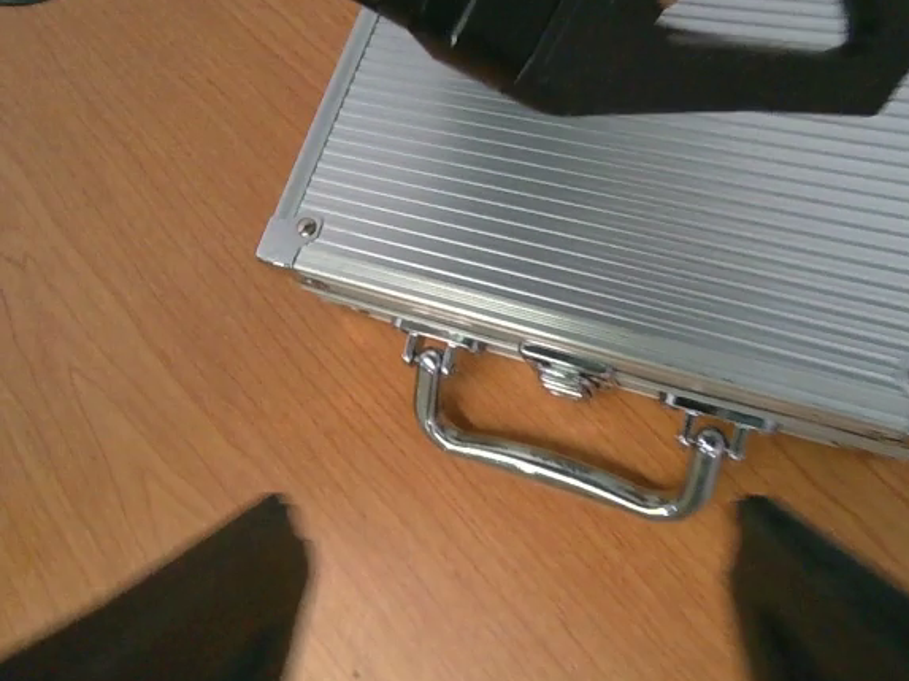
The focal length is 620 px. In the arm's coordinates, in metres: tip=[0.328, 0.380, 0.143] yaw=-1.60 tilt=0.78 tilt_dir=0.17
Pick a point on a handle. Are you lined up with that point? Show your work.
Handle: at (541, 465)
Spot straight below the gripper: (587, 518)
Gap right in the image: about -0.015 m
Gap up in the image: about 0.018 m
Image right, in the arm's axes = (cos(yaw), sin(yaw)) = (cos(-1.60), sin(-1.60)) = (-0.029, -1.000)
Image up, in the arm's axes = (-sin(yaw), cos(yaw)) = (1.000, -0.029)
Move = gap right * image right + gap up * image up = -0.015 * (-0.029, -1.000) + 0.018 * (1.000, -0.029) = (0.018, 0.014) m
New position = tip + move = (0.328, 0.380) + (0.018, 0.014) = (0.346, 0.394) m
Length of the move = sqrt(0.018^2 + 0.014^2) = 0.023 m
Lined up (within 0.02 m)? 0.023 >= 0.02, so no
